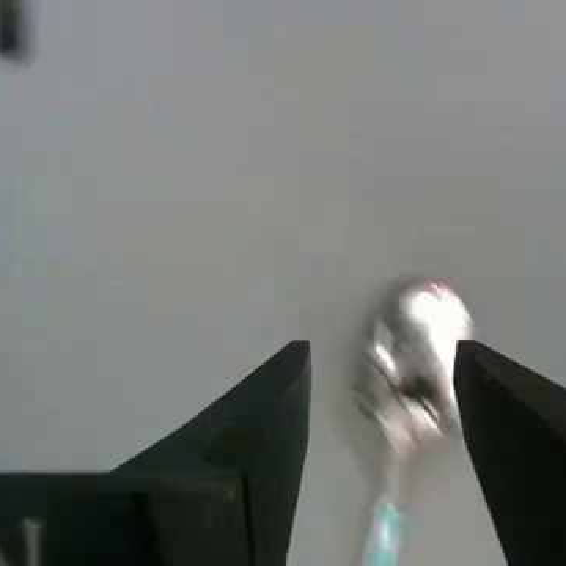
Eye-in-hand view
Query: What's the depth of the spoon @ x=406, y=398 in this frame in meters?
Result: 0.188
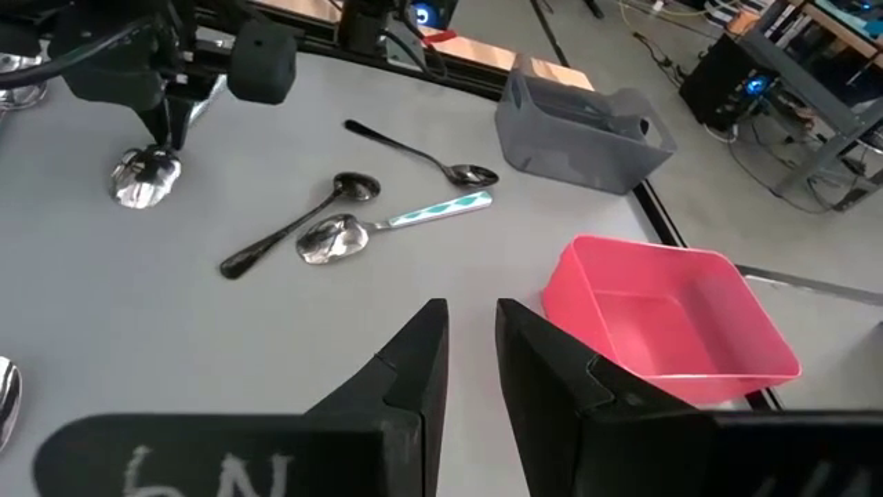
Query: What's the depth of the thin handle @ x=240, y=261 in this frame in meters?
Result: 0.328
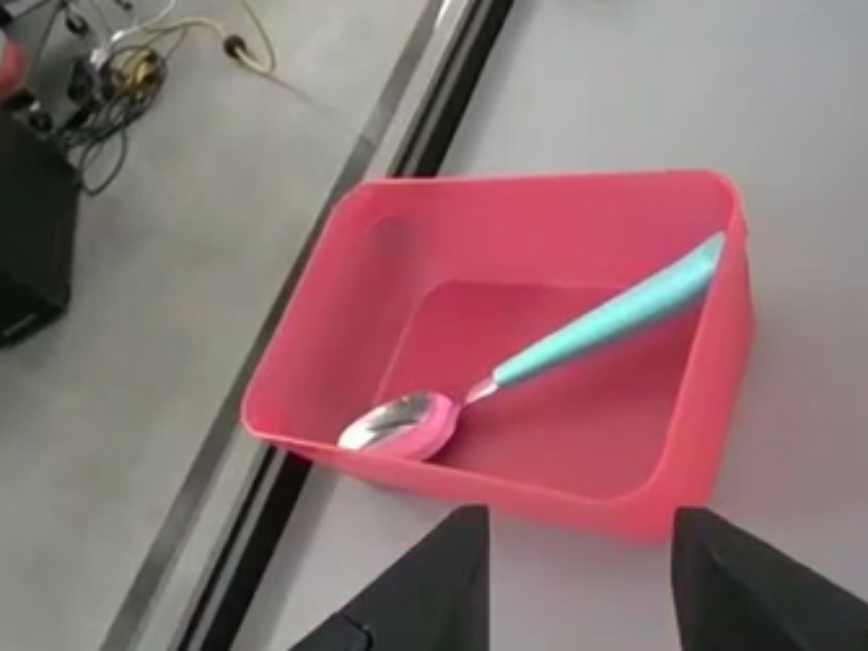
Query: What's the depth of the teal-and-white striped handle @ x=664, y=294 in this frame in meters?
Result: 0.309
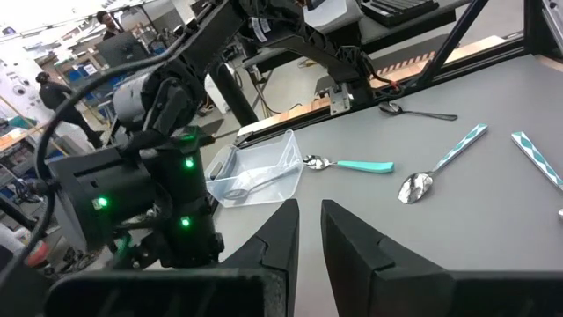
Query: What's the depth of the teal handle @ x=368, y=166 in this frame in meters?
Result: 0.511
